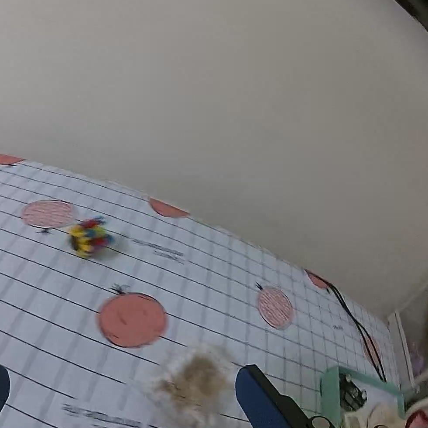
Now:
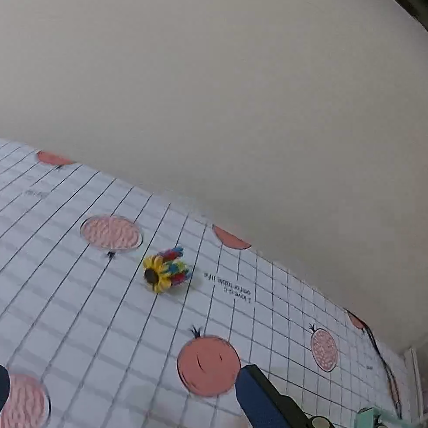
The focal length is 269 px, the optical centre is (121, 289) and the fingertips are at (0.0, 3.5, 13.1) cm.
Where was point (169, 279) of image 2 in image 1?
[89, 243]
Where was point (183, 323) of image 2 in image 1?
[106, 282]
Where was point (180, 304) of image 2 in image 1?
[104, 266]
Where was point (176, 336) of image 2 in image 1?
[98, 294]
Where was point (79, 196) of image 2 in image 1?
[24, 187]
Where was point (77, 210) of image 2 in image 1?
[20, 199]
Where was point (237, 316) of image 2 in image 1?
[167, 275]
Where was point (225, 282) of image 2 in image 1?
[155, 246]
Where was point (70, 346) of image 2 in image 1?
[4, 305]
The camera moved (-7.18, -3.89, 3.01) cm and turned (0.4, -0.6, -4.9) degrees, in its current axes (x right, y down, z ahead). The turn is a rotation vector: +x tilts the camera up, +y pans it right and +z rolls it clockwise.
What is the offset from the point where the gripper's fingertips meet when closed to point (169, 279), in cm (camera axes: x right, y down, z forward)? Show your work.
In image 1: (89, 243)
Lens distortion: small
Without the rotation = (89, 243) rotated by (-0.4, 0.6, 4.9) degrees = (96, 243)
Disparity in x = 96 − 169 = -73 px
Pixels from centre = 96 − 121 = -25 px
Depth = (focal length × move right − pixels from centre × move ahead) ÷ disparity = (269 × (-7.18) − (-25) × 3.01) ÷ (-73) = (-1931.42 − (-75.25)) ÷ (-73) = -1856.17 ÷ (-73) = 25.4 cm
Right of the camera = (x − centre x) × depth ÷ focal length = (169 − 121) × 25.4 ÷ 269 = 4.5 cm
Down from the camera = (y − centre y) × depth ÷ focal length = (279 − 289) × 25.4 ÷ 269 = -0.9 cm
From the fingertips = (right, down, depth) − fingertips = (4.5, -0.9, 25.4) − (0.0, 3.5, 13.1) = (4.5, -4.4, 12.3) cm
Would the fingertips close on that exact spot? no
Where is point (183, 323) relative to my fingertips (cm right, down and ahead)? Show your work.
In image 1: (106, 282)
Lens distortion: small
Without the rotation = (106, 282) rotated by (-0.4, 0.6, 4.9) degrees = (109, 283)
Disparity in x = 109 − 183 = -74 px
Pixels from centre = 109 − 121 = -12 px
Depth = (focal length × move right − pixels from centre × move ahead) ÷ disparity = (269 × (-7.18) − (-12) × 3.01) ÷ (-74) = (-1931.42 − (-36.12)) ÷ (-74) = -1895.3 ÷ (-74) = 25.6 cm
Right of the camera ≈ 6.1 cm
Down from the camera ≈ 3.3 cm
From the fingertips = (right, down, depth) − fingertips = (6.1, 3.3, 25.6) − (0.0, 3.5, 13.1) = (6.1, -0.2, 12.5) cm
Would the fingertips close on that exact spot? no
